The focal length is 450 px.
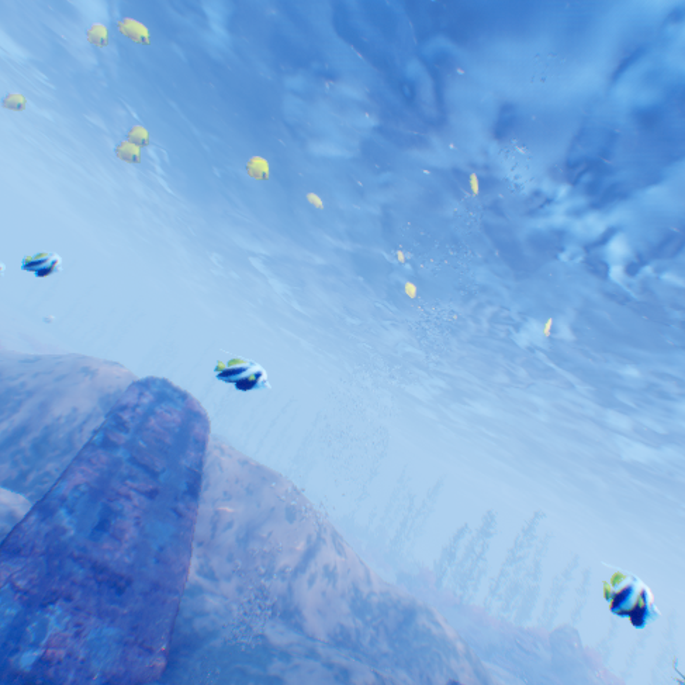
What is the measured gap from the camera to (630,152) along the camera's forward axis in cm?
889

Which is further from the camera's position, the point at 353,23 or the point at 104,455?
the point at 353,23

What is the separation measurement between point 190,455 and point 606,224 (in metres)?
11.0

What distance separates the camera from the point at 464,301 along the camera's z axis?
19.0 meters

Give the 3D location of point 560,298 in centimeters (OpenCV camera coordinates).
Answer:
(742, -151, 1489)

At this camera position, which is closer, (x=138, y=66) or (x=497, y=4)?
(x=497, y=4)

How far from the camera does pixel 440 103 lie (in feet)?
34.5

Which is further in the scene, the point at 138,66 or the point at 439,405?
the point at 439,405

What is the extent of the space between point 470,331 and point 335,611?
14.4 m

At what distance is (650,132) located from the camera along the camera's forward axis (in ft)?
27.3

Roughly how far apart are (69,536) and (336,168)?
13065 mm

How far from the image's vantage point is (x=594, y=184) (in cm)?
1010

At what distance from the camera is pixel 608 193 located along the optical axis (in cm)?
1009

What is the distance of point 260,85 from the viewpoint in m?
13.8

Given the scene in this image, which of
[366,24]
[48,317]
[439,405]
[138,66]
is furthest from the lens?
[439,405]

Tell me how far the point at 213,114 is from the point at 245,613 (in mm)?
16520

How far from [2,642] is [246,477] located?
5.99 m

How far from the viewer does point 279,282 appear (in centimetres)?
3268

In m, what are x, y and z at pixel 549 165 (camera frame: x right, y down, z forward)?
(4.96, -4.26, 10.33)

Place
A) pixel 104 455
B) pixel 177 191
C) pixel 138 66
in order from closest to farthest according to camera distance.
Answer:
pixel 104 455
pixel 138 66
pixel 177 191

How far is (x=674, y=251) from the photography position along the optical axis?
1047cm

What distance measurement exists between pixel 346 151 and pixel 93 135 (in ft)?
68.3

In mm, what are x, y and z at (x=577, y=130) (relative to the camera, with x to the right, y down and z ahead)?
(5011, -4539, 9128)
